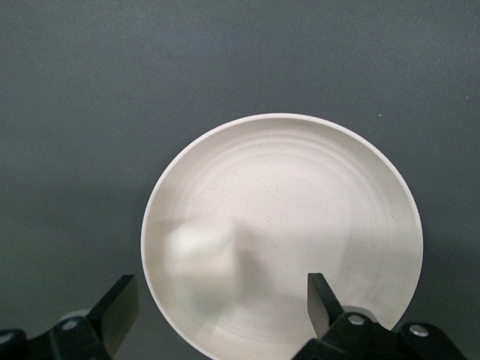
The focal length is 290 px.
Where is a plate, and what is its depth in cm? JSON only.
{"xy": [315, 202], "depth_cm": 21.5}
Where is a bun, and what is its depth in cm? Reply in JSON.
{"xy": [202, 259], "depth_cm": 23.0}
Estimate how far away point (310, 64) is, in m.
0.21
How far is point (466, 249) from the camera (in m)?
0.22
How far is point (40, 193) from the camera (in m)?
0.25
